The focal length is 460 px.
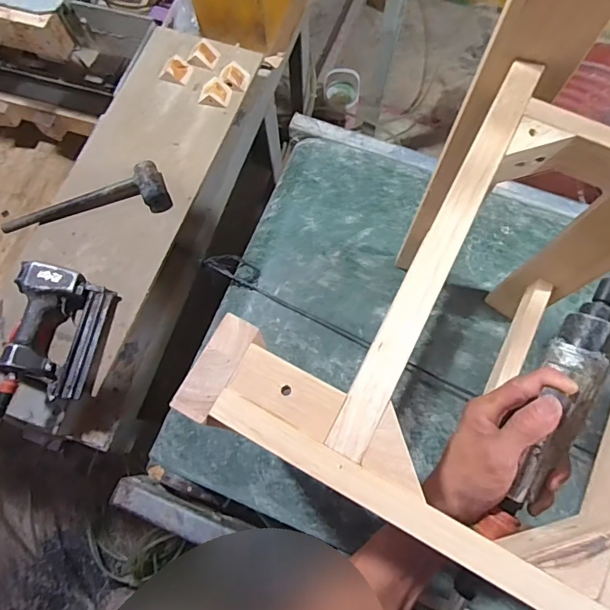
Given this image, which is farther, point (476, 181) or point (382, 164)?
point (382, 164)

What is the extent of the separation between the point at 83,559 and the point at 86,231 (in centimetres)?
101.8

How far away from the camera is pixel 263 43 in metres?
1.07

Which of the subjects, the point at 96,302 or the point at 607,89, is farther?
the point at 607,89

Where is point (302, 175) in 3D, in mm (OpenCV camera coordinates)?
(-6, -296, 1040)

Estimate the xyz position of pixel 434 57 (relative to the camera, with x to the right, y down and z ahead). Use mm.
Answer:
(535, -1023, 1885)

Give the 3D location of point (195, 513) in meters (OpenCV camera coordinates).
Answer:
(-0.199, 0.380, 0.836)

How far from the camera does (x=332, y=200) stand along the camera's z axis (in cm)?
101.3

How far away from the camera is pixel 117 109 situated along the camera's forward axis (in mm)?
1013

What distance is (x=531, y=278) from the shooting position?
766mm

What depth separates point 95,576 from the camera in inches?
51.52

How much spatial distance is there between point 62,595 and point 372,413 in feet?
4.68

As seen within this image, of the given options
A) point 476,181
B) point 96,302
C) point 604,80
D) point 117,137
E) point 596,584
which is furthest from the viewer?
point 604,80

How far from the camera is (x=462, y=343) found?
0.91m

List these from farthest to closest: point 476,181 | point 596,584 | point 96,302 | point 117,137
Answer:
point 117,137
point 96,302
point 476,181
point 596,584

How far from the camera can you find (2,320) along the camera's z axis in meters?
0.85

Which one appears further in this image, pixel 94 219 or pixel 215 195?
pixel 215 195

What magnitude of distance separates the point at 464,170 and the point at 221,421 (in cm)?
29.1

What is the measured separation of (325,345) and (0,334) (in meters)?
0.61

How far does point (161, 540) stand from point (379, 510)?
1242 millimetres

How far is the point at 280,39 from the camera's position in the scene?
1.11 meters

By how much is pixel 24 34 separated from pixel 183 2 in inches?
15.36

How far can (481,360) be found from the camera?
901 millimetres
